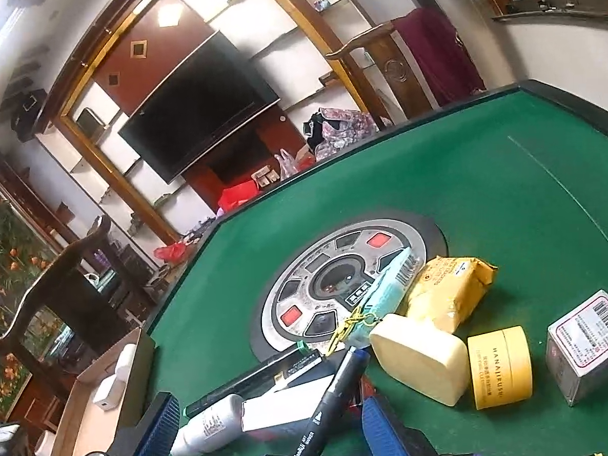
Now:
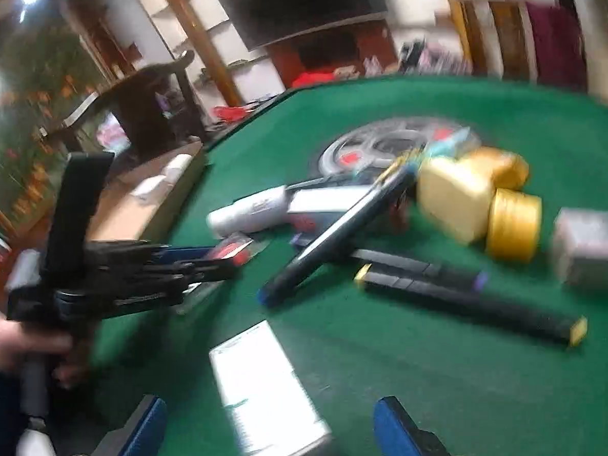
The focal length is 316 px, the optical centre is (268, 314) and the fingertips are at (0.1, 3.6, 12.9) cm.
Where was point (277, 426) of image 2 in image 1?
out of view
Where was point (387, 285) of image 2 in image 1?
out of view
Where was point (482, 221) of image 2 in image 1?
[462, 380]
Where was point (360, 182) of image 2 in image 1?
[309, 363]
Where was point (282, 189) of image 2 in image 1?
[229, 400]
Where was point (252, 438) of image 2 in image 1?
out of view
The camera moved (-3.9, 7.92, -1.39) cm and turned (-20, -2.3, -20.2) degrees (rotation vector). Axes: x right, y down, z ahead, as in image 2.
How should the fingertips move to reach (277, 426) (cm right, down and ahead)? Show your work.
Match in image 1: out of view, so can't triangulate
Depth by eye ≈ 12.4 cm
Right of the camera ≈ 0.4 cm
Down from the camera ≈ 4.6 cm
Offset = (right, down, depth) - fingertips = (0.4, 4.6, 12.4) - (0.1, 3.6, 12.9) = (0.3, 1.0, -0.5) cm
Would closing now pinch that exact spot? yes
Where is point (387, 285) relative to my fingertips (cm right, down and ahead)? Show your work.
Match in image 1: out of view, so can't triangulate
Depth by eye ≈ 17.7 cm
Right of the camera ≈ 7.1 cm
Down from the camera ≈ -1.7 cm
Offset = (right, down, depth) - fingertips = (7.1, -1.7, 17.7) - (0.1, 3.6, 12.9) = (7.0, -5.3, 4.8) cm
Would closing now pinch that exact spot? no
